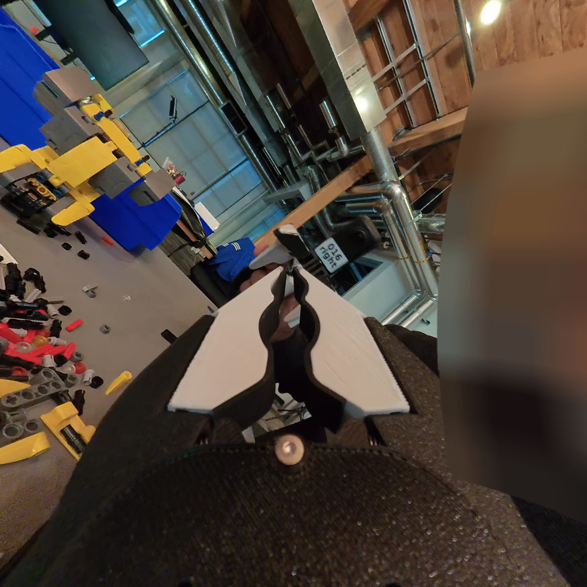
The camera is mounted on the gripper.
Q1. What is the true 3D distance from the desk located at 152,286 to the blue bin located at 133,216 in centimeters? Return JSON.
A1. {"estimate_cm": 10.9}

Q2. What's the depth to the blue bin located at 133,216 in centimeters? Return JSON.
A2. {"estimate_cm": 37.5}

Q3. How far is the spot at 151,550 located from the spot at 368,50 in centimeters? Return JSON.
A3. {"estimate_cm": 380.8}

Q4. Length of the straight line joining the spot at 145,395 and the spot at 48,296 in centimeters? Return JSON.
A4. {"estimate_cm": 19.4}

